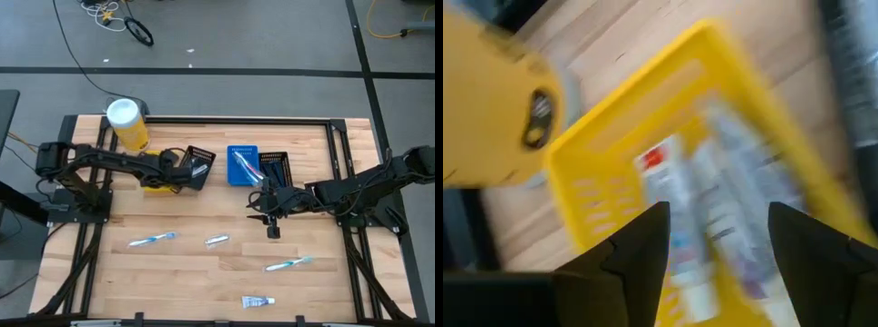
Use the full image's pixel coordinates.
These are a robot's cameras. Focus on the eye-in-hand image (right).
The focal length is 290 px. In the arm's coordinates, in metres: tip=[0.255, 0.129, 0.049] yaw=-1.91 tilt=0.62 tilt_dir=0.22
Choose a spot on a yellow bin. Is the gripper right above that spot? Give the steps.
Yellow bin: at (597, 154)
Spot straight below the gripper: (736, 216)
Offset right in the picture ≈ -0.079 m
Offset up in the picture ≈ 0.035 m
Picture right, in the arm's axes = (cos(yaw), sin(yaw)) = (cos(-1.91), sin(-1.91)) = (-0.333, -0.943)
Picture up, in the arm's axes = (-sin(yaw), cos(yaw)) = (0.943, -0.333)
Move = offset right × picture right + offset up × picture up = -0.079 × (-0.333, -0.943) + 0.035 × (0.943, -0.333) = (0.059, 0.063) m
Target = tip + move = (0.255, 0.129) + (0.059, 0.063) = (0.314, 0.192) m
Distance to move = √(0.059² + 0.063²) = 0.086 m
Lined up (within 0.02 m)? 0.086 ≥ 0.02, so no
